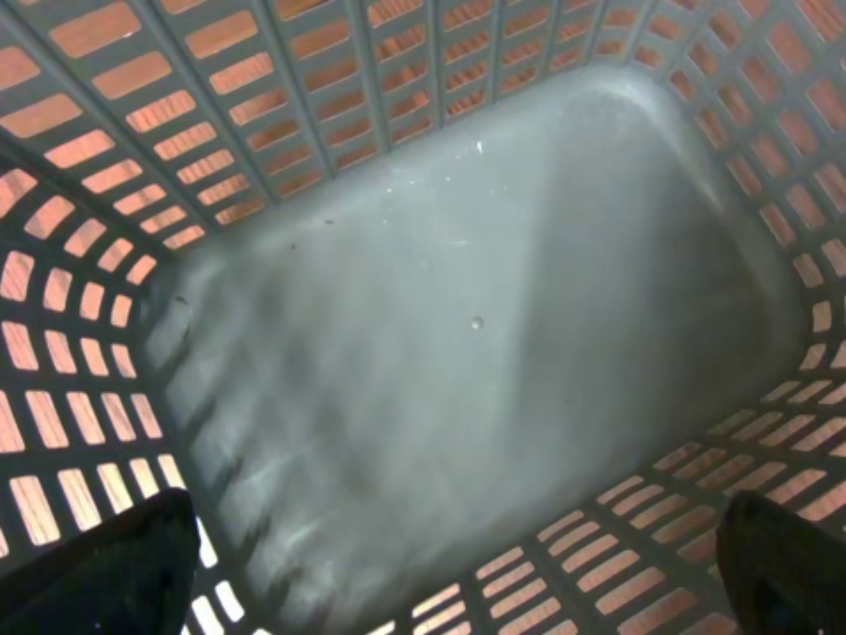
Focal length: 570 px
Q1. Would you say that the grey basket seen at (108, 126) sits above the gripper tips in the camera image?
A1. yes

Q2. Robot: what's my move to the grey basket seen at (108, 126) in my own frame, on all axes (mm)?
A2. left 133 millimeters / up 42 millimeters / forward 159 millimeters

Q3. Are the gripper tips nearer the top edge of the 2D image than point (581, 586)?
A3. yes

